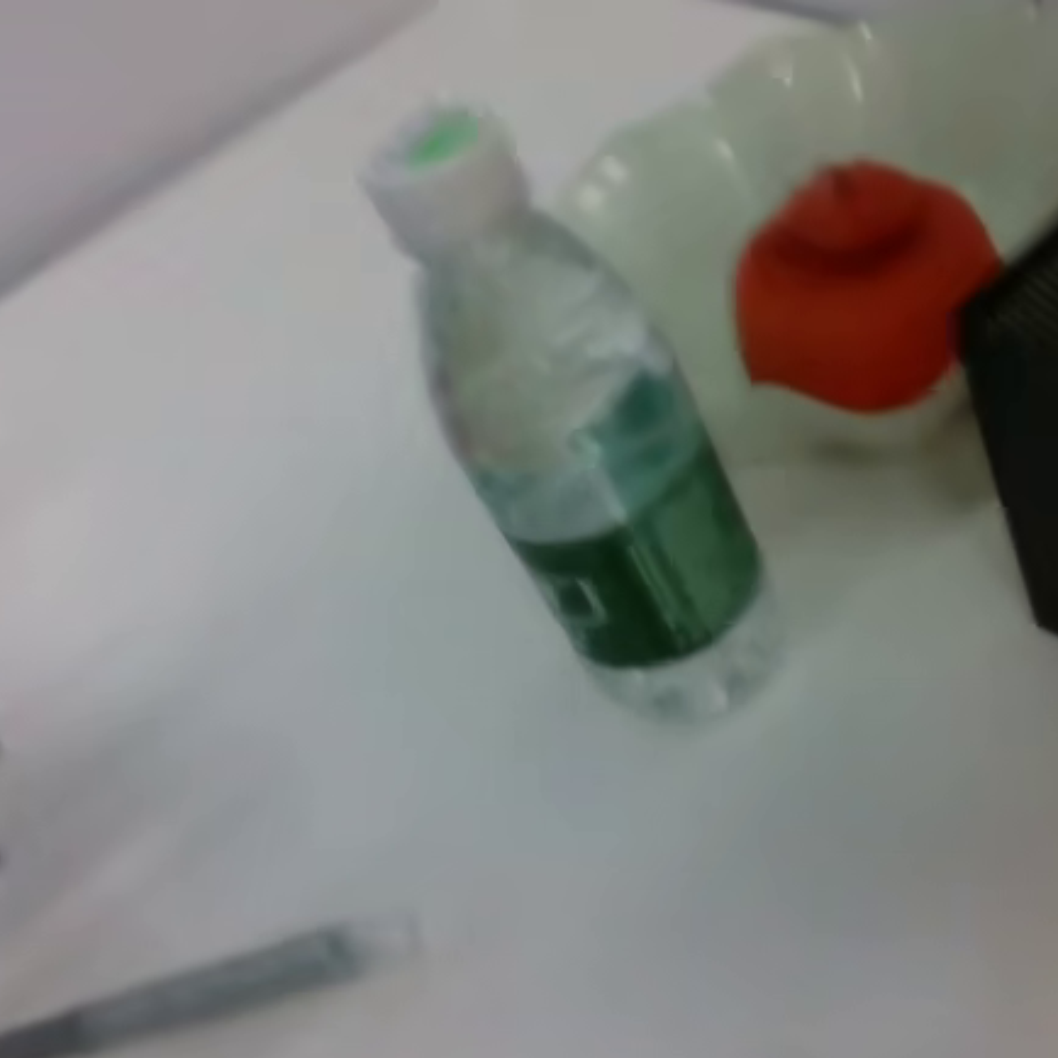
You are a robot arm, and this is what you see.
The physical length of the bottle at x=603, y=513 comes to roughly 17.4cm.
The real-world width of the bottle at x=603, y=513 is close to 5.8cm.
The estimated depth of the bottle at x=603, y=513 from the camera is 35.4cm.
